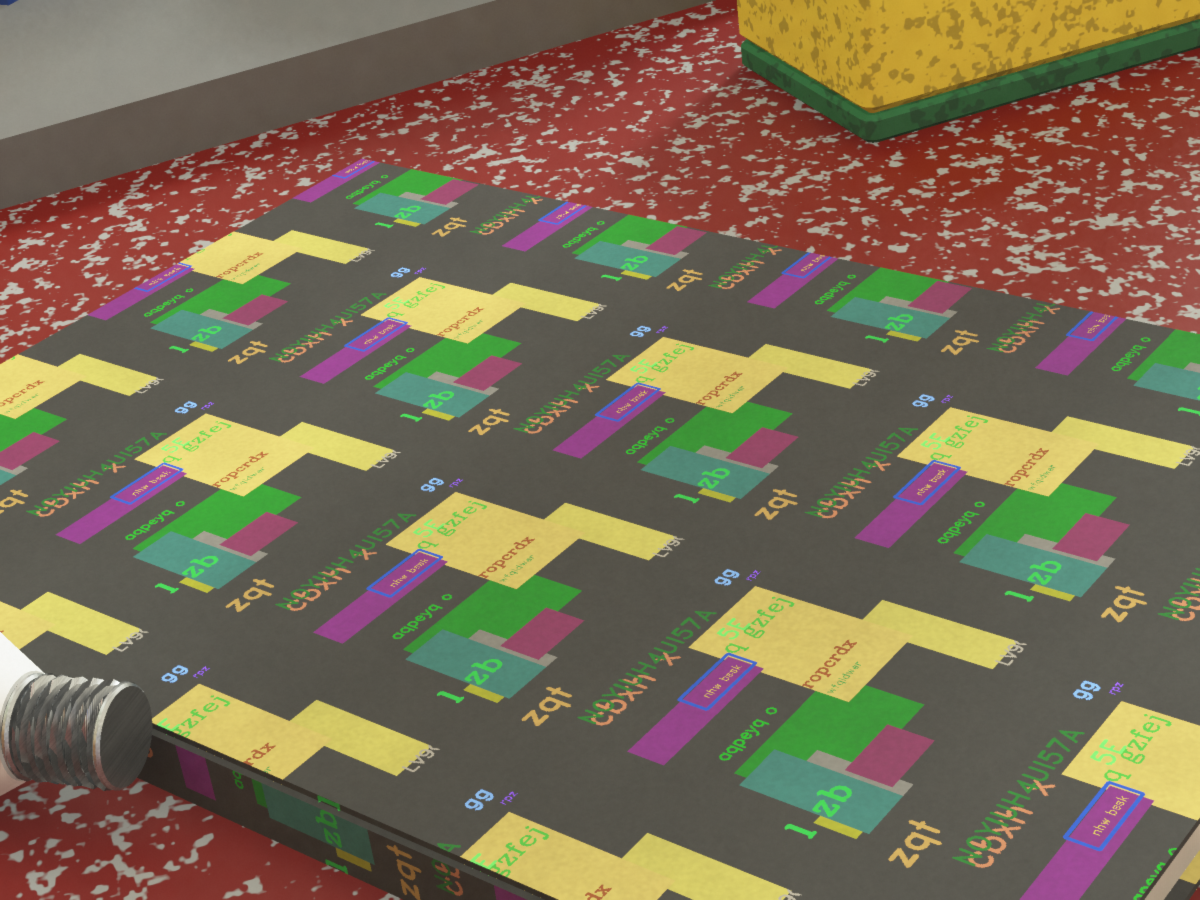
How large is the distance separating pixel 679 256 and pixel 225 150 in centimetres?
13.8

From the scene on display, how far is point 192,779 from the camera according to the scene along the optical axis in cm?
28.6

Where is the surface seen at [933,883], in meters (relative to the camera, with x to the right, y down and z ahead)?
(0.037, 0.048, 0.245)

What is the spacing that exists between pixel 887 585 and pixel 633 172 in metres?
0.173

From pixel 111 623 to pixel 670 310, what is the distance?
112 mm

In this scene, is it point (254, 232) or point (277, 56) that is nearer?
point (254, 232)

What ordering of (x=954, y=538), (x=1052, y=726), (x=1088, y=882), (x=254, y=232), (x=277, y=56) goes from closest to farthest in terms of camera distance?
(x=1088, y=882) < (x=1052, y=726) < (x=954, y=538) < (x=254, y=232) < (x=277, y=56)

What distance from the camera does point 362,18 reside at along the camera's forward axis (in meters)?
0.503

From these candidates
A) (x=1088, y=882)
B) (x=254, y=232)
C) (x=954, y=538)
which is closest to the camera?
(x=1088, y=882)

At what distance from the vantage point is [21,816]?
11.45 inches

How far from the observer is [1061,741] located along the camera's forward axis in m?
0.264

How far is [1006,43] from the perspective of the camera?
44.9cm

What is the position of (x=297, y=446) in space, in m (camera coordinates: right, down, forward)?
(-0.047, -0.001, 0.346)

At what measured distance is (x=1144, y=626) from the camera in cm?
28.1

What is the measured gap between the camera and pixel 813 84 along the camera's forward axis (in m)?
0.462

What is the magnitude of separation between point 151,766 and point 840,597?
0.306 feet

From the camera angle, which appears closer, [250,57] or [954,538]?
[954,538]

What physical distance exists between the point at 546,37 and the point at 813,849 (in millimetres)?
299

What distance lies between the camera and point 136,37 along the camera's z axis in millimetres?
509

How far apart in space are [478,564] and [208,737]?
48 mm

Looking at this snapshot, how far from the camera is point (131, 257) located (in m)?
0.440

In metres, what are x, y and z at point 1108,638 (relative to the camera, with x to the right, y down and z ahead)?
(0.064, 0.024, 0.280)

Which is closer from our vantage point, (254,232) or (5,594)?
(5,594)
